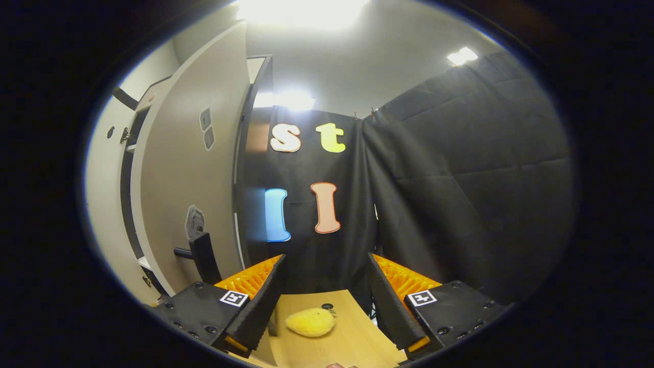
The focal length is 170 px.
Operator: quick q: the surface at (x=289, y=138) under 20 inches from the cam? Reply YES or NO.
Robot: NO
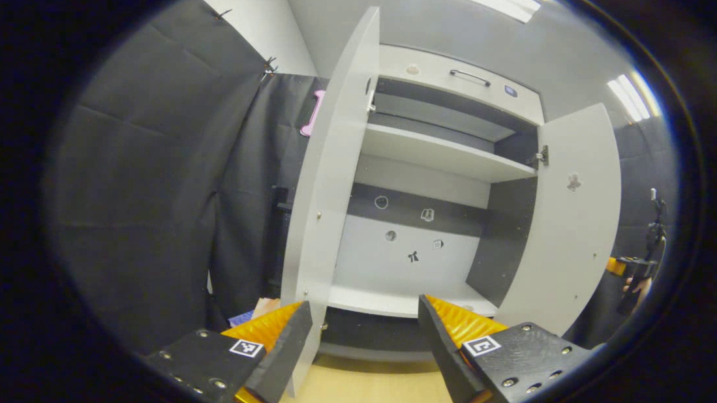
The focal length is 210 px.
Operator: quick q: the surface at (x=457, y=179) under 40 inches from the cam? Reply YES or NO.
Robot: YES
